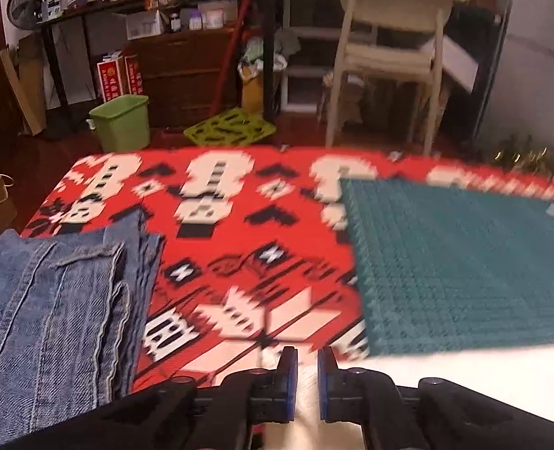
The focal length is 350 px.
Q: The surface at <292, 82>: less than 200 cm from camera? (yes/no)
A: Yes
Q: depth from camera for the surface at <156, 272>
A: Around 24.8 cm
Q: Which is further into the scene, the surface at <351, 56> or the surface at <74, 388>?
A: The surface at <351, 56>
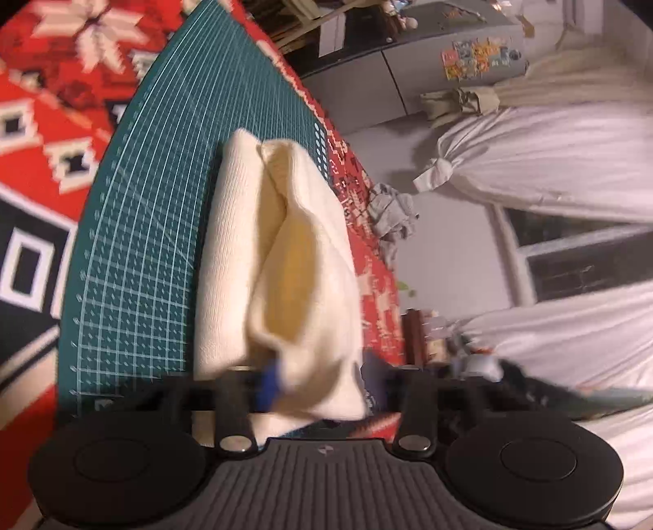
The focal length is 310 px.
Q: The surface at <511, 235>: less than 300 cm from camera? (yes/no)
A: Yes
Q: depth from camera for the surface at <542, 126>
A: Around 115.2 cm
Q: Which is further into the scene, the surface at <248, 53> or the surface at <537, 204>?
A: The surface at <537, 204>
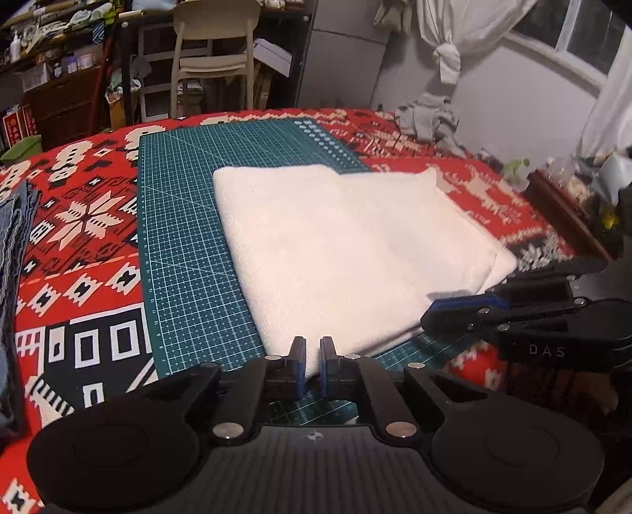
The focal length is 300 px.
Q: The surface at <373, 69>: less than 300 cm from camera? (yes/no)
A: Yes
Q: depth from camera for the surface at <391, 424>
A: Around 6.1 cm
Q: Which is further into the scene, the surface at <281, 292> or the surface at <488, 497>?
A: The surface at <281, 292>
